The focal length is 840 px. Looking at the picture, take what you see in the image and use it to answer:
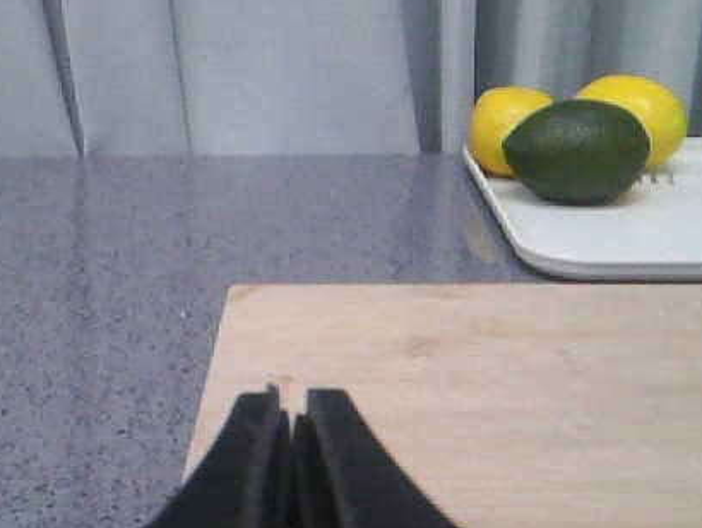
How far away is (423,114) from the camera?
70.2cm

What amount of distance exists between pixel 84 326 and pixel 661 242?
12.47 inches

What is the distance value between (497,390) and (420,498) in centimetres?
22.1

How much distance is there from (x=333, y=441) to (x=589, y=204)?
1.578 ft

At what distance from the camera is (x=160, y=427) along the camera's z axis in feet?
0.994

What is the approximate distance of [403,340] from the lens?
33.6cm

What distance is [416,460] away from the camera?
261 millimetres

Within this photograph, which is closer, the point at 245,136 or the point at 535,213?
the point at 535,213

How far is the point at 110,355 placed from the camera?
1.166ft

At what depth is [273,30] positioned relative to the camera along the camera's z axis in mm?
659

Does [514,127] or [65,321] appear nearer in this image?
[65,321]

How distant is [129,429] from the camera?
0.301m

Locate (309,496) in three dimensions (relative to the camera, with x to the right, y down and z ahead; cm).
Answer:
(-0.5, 2.9, 10.4)

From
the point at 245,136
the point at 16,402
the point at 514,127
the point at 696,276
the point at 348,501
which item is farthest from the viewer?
the point at 245,136

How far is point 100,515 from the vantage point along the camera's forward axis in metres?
0.256

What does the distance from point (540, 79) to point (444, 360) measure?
437mm

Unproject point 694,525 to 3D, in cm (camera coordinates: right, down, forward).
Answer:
(9.2, 7.0, 23.6)

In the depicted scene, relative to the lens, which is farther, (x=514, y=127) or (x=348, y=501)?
(x=514, y=127)

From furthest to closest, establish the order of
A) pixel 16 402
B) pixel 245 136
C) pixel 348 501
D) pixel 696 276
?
pixel 245 136
pixel 696 276
pixel 16 402
pixel 348 501

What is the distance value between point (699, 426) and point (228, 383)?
15.8cm

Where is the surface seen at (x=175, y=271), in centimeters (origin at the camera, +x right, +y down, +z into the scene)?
(-9.5, 0.4, 44.8)

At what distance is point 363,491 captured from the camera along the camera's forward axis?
0.288ft
